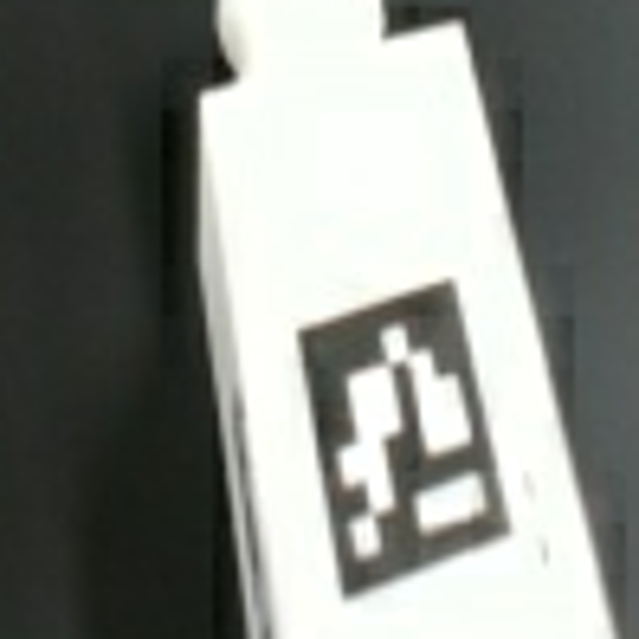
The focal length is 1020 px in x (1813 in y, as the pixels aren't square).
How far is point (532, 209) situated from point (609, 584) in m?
0.038

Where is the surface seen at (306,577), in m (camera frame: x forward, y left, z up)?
(0.110, 0.001, -0.016)

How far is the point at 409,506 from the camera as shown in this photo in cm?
11.3

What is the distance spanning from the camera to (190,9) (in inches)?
7.01

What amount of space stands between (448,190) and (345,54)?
1.8 centimetres

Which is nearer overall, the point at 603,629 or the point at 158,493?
the point at 603,629

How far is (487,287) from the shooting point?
0.122 meters

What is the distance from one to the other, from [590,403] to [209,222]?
0.063 meters

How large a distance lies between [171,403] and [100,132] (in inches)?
1.26

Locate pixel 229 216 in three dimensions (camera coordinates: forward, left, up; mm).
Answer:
(125, 11, 7)

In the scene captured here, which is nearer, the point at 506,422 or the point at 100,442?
the point at 506,422

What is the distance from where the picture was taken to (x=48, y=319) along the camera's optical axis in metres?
0.158

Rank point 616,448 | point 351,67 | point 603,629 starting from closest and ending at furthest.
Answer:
point 603,629 → point 351,67 → point 616,448

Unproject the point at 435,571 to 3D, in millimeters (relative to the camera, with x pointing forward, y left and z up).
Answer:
(111, -13, -15)

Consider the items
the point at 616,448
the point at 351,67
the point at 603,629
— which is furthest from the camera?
the point at 616,448

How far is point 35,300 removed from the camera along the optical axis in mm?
159

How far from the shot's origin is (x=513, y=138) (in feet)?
0.568

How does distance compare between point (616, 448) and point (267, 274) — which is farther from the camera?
point (616, 448)

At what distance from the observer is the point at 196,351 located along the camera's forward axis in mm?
157

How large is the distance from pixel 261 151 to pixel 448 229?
0.079 feet

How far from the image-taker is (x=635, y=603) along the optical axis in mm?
148

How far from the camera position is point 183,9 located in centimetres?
17.8
